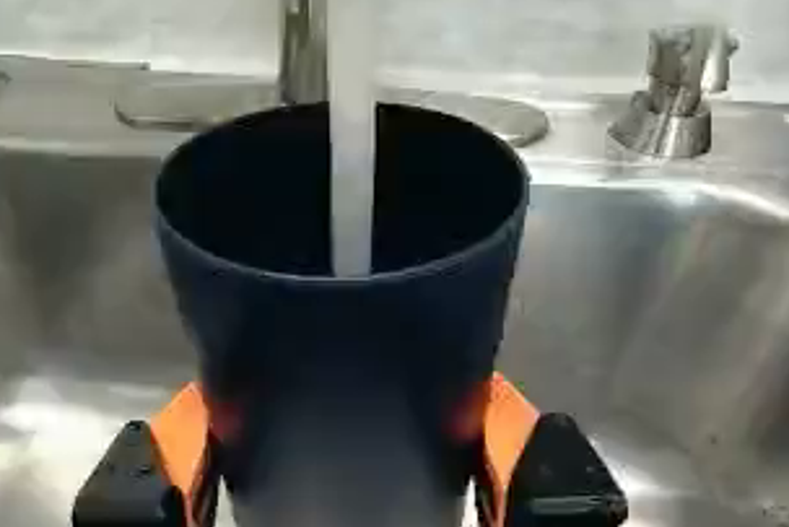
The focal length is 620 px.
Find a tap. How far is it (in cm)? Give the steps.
Location: (689, 63)
Edges: (655, 155), (692, 26)
Apparent size = √((692 - 655)² + (155 - 26)²) = 134 px
Actual size ≈ 6.6 cm
Depth = focal length · actual size / apparent size = 620 · 6.6 / 134 = 30.5 cm
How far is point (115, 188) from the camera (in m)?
0.370
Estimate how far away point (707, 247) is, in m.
0.328
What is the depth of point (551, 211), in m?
0.340
